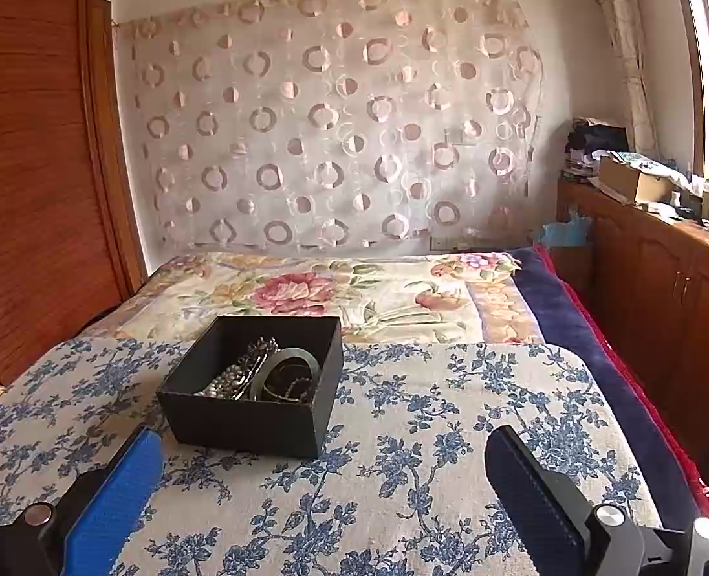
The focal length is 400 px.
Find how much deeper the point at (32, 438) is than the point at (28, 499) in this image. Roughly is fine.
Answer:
69 mm.
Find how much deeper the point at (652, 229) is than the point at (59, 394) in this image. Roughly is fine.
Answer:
847 mm.
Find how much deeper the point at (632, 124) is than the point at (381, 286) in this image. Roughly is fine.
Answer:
225 mm.
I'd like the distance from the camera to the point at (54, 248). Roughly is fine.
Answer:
966 mm.
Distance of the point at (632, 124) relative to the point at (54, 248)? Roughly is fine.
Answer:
2484 mm.
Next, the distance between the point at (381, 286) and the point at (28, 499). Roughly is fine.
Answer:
1148 mm.
